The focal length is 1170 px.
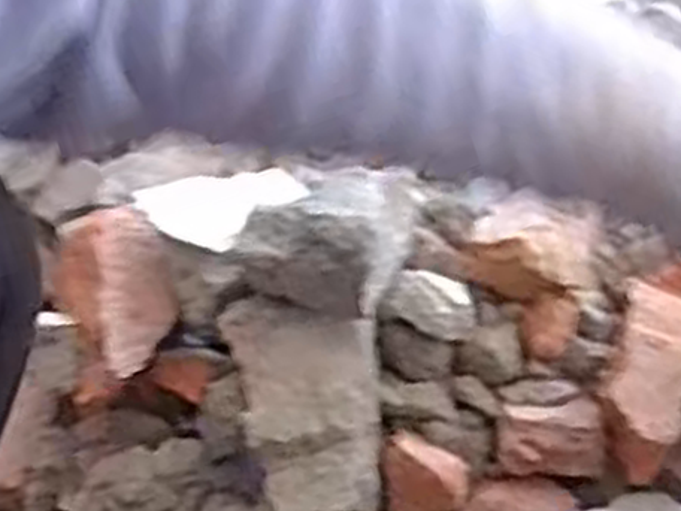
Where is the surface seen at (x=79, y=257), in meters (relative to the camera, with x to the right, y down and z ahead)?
(-0.127, 0.001, 0.579)

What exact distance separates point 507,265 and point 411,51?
0.746 ft

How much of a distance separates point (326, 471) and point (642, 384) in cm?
13.4

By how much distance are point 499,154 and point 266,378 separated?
0.219 m

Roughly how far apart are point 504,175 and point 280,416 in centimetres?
20.8

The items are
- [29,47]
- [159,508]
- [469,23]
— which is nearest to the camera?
[29,47]

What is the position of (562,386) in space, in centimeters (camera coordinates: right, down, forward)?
(9.7, 5.7, 50.6)

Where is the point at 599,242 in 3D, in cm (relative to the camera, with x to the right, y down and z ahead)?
(11.6, -0.6, 52.2)

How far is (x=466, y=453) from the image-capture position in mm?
511

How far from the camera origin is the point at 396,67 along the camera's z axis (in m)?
0.291

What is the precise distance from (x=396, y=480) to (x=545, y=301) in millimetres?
101

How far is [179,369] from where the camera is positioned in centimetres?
57.2

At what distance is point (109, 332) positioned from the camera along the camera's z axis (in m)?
0.541

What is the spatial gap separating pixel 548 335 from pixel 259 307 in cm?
12.7

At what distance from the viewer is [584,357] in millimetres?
505

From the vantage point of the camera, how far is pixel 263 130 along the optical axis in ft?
0.997

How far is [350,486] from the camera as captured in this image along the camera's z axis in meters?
0.482

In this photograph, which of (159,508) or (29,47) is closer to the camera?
(29,47)

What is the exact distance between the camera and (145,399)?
58.4 centimetres

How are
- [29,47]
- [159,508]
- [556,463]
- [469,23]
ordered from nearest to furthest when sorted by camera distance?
[29,47], [469,23], [556,463], [159,508]

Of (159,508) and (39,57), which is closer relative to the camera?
(39,57)

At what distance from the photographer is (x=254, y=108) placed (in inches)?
11.67

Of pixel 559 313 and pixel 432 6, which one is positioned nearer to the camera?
pixel 432 6
